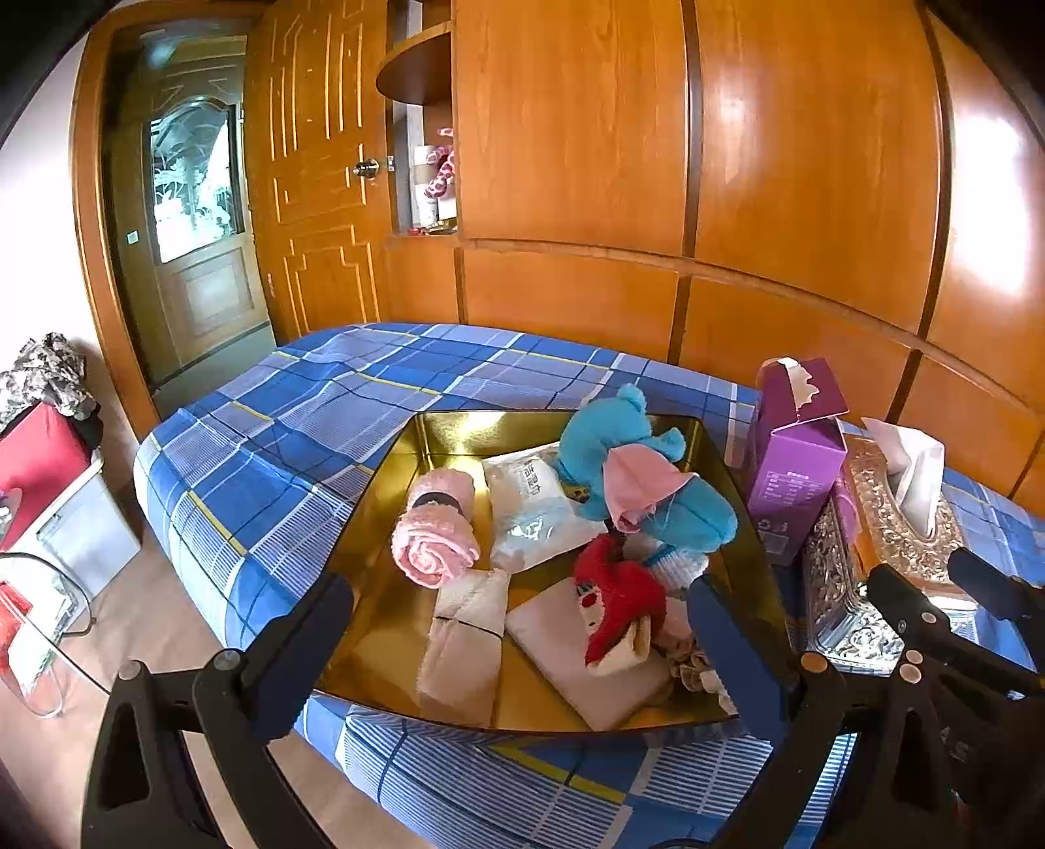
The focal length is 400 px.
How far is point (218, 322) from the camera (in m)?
2.505
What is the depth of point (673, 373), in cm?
52.5
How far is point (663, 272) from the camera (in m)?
0.502
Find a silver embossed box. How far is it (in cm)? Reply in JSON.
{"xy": [843, 546], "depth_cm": 17.9}
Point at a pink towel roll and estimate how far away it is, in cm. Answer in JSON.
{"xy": [433, 537], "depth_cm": 21.9}
